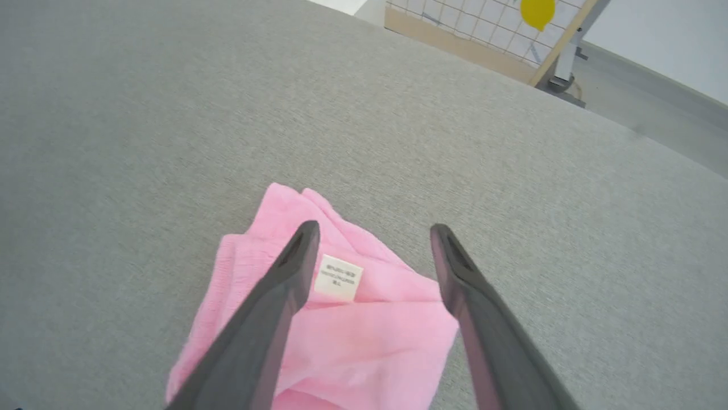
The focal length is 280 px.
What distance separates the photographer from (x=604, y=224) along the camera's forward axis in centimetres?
23.3

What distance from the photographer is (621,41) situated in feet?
2.191

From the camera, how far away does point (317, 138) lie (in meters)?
0.251

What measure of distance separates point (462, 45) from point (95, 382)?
86.0 cm

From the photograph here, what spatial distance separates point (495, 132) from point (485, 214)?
86 mm

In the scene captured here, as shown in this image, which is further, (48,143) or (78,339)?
(48,143)

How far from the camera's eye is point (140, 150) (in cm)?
24.3

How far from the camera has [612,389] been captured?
0.188m

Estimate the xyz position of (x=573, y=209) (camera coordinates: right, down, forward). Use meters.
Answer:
(0.178, 0.005, 0.236)

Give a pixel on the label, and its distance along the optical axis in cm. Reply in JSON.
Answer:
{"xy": [338, 277], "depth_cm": 18.2}

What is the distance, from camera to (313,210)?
0.692 ft

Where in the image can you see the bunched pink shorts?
(369, 336)

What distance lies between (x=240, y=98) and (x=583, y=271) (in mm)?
330

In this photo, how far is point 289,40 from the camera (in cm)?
30.0

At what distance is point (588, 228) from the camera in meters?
0.230

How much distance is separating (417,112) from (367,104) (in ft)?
0.156

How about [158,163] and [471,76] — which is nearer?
[158,163]

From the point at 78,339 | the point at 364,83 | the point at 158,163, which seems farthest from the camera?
the point at 364,83

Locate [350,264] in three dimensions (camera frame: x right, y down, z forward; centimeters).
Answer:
(-0.9, 4.0, 18.7)
